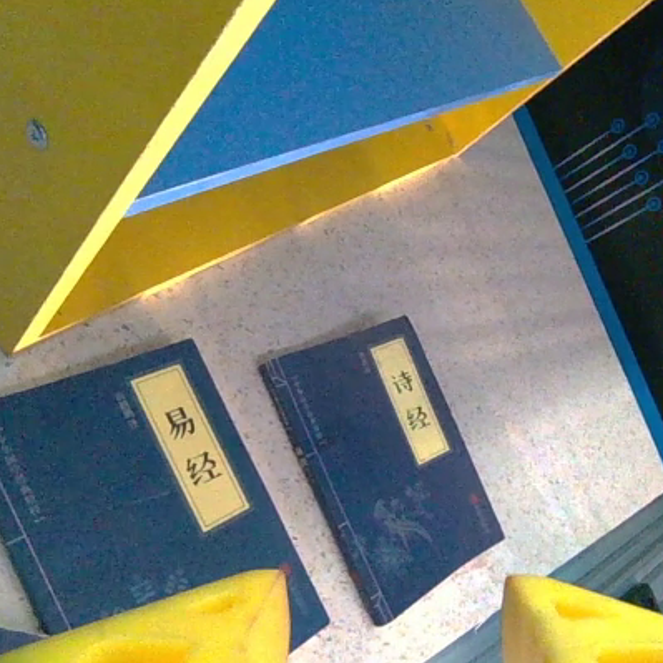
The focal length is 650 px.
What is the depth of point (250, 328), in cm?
43.3
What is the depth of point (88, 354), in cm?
35.5
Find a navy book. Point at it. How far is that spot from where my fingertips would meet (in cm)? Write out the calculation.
Where the fingertips would meet: pixel (394, 607), depth ≈ 9.3 cm
Navy book: pixel (364, 412), depth ≈ 45.5 cm
Ahead = object depth - fingertip depth = 45.5 - 9.3 = 36.2 cm
Right of the fingertips ≈ -1.6 cm
Down from the fingertips ≈ -0.4 cm
Straight-line distance = √(ahead² + right² + down²) = √(36.2² + (-1.6)² + (-0.4)²) = 36.2 cm
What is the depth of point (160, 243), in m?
0.398
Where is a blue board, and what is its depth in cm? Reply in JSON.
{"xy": [358, 55], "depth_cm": 37.0}
